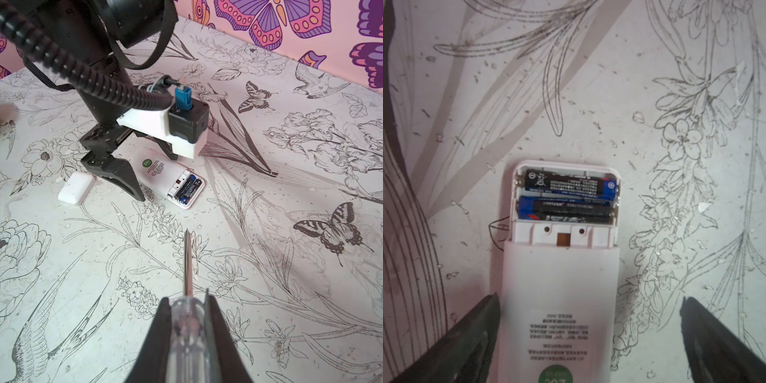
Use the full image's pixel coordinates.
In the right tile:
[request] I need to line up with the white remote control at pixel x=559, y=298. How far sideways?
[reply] About 1.2 cm left.
